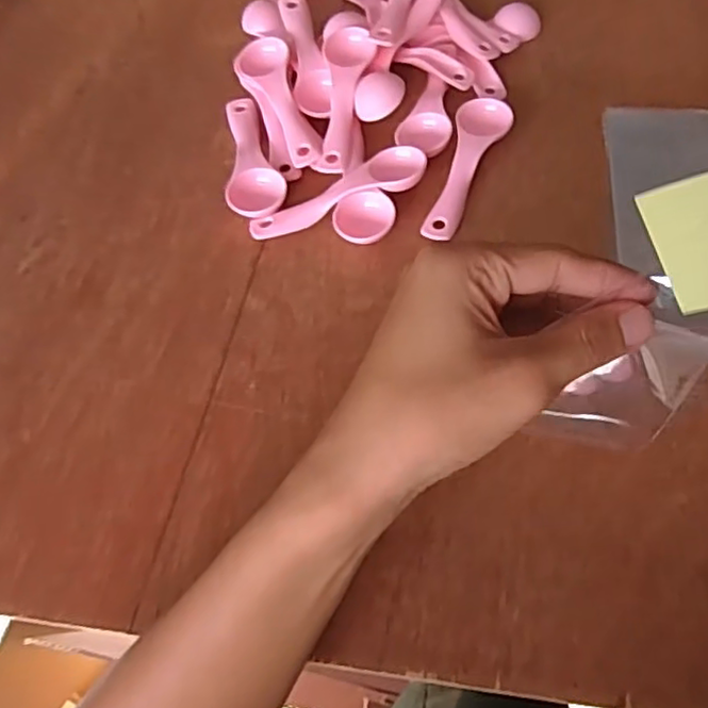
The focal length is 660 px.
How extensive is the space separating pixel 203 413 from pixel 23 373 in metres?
0.111

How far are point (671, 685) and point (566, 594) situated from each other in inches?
2.18

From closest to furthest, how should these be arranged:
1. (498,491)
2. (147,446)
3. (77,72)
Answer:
(498,491) → (147,446) → (77,72)

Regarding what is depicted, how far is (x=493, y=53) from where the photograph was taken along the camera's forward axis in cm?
47.0

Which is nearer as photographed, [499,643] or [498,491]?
[499,643]

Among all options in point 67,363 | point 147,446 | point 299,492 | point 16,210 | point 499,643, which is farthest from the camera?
point 16,210

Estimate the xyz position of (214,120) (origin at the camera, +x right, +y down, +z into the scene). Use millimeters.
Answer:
(-97, -168, 493)

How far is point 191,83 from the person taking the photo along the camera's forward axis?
519 mm

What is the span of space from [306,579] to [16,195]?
0.362 meters

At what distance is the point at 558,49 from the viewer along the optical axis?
18.69 inches

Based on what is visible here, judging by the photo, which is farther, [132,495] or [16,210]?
[16,210]

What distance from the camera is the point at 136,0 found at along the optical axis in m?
0.587

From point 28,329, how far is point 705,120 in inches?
17.70

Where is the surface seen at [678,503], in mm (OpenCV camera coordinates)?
(158, 72, 304)

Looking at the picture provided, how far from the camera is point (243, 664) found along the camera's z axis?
10.16 inches

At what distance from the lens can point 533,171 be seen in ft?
1.385

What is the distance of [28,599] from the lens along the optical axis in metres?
0.339

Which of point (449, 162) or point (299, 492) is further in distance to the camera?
point (449, 162)

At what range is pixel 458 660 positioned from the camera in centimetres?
29.0

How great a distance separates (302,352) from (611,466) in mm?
178

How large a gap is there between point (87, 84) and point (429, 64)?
0.847 feet

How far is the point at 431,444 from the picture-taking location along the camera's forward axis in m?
0.223

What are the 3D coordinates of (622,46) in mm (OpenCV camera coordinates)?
(199, -229, 466)
